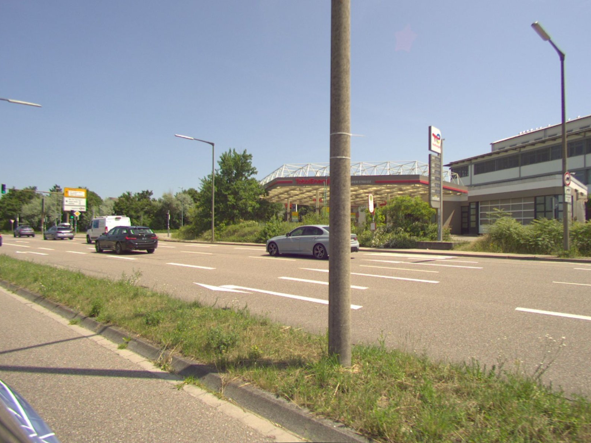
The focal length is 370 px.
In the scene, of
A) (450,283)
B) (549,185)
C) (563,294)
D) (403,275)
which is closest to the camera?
(563,294)

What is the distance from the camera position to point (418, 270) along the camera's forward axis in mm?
11434

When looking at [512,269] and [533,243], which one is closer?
[512,269]

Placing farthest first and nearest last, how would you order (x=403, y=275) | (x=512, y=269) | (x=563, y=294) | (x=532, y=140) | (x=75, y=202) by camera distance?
(x=532, y=140)
(x=75, y=202)
(x=512, y=269)
(x=403, y=275)
(x=563, y=294)

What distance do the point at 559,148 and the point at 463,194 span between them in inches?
993

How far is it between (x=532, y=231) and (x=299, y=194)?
27660mm

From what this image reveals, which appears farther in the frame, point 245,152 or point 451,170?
point 451,170

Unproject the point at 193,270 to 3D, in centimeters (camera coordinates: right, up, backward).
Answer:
(-343, -159, -1253)

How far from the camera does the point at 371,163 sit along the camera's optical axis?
3548 centimetres

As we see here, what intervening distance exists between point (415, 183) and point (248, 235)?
15.6m

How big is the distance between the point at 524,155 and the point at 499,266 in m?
55.1

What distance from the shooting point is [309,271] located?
11593mm

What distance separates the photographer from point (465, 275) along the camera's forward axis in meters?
9.97

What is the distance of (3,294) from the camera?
8.56 m

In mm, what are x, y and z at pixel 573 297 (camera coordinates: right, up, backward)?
(5342, -1425, -6882)

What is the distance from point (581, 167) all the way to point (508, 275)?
51051mm

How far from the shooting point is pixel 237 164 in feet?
127

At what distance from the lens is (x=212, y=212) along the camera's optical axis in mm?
37972

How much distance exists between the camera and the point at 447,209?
40127mm

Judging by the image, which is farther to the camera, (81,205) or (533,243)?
(81,205)

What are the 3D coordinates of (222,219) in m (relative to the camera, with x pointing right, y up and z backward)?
(-7.54, 0.24, -38.23)

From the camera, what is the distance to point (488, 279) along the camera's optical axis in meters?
9.21

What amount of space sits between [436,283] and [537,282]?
238cm
